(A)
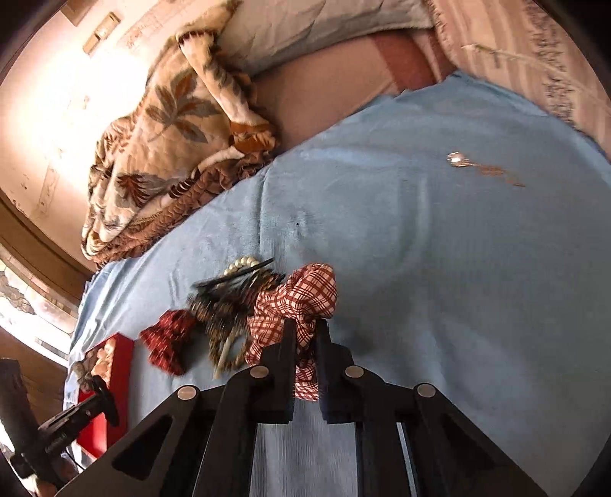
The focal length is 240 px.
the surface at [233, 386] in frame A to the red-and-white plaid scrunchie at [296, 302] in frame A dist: 5.8 centimetres
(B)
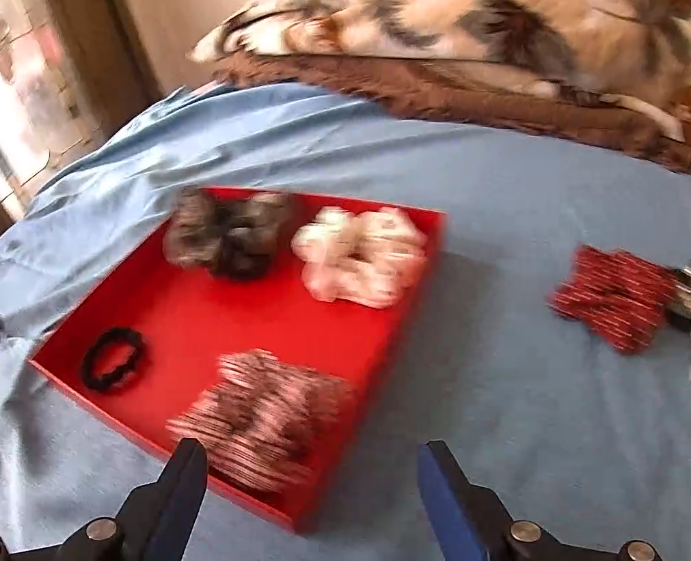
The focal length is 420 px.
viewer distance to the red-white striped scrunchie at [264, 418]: 19.5 centimetres
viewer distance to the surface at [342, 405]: 19.8 centimetres
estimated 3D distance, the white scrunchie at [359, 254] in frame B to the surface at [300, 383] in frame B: 11.6 centimetres
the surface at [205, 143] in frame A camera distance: 36.8 centimetres
